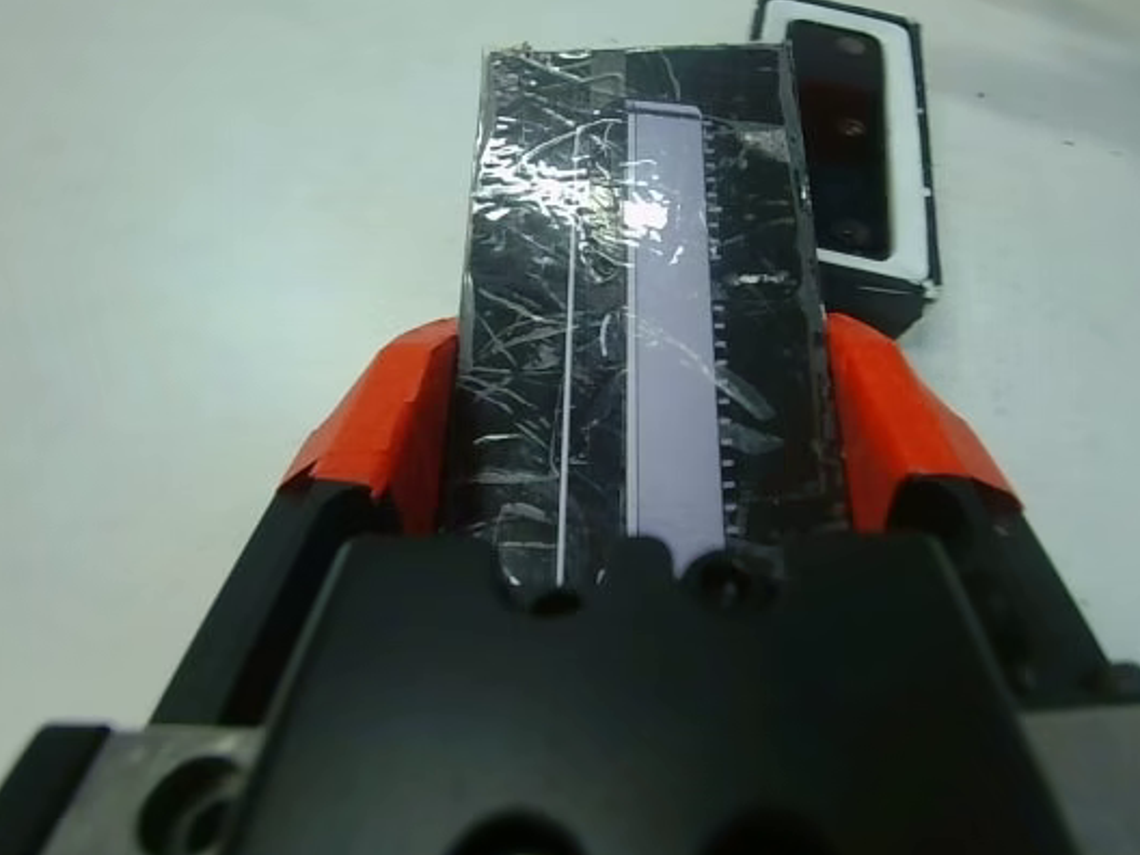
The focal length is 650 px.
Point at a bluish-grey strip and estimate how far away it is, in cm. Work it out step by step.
Pixel: (674, 335)
Edge pixels: (626, 338), (713, 337)
Size in the image = √((713 - 626)² + (338 - 337)²) = 87 px
Physical size ≈ 1.4 cm
Depth = focal length · physical size / size in the image = 650 · 1.4 / 87 = 10.5 cm
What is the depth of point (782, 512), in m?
0.096
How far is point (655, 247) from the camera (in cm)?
11.6
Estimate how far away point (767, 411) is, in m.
0.103
